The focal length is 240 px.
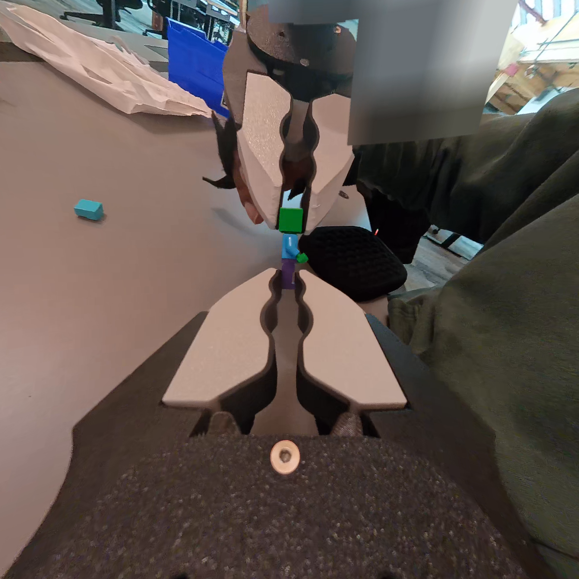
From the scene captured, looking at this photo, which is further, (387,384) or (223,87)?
(223,87)

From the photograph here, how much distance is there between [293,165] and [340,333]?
14.9cm

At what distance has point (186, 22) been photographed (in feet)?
10.384

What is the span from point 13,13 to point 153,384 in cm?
62.9

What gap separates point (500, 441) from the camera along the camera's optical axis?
154 mm

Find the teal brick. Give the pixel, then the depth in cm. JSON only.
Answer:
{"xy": [88, 210], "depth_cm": 20.2}

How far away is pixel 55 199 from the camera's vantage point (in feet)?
0.678

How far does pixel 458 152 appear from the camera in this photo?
31.2 centimetres

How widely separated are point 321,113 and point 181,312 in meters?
0.167

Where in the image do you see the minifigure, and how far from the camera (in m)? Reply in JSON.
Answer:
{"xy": [289, 247], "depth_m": 0.124}

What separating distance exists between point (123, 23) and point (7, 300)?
15.790 ft

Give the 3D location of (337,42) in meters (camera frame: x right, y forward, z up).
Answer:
(0.031, 0.156, 0.159)

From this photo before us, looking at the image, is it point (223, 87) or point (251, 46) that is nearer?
point (251, 46)

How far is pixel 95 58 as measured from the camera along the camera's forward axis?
1.155 ft

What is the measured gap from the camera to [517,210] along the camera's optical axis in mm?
241

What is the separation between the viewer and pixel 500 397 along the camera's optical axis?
16.8 centimetres

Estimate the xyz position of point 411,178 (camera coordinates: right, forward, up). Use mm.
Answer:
(169, 336, 154)

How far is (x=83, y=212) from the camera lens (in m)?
0.202

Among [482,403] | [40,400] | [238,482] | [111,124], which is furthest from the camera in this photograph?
[111,124]
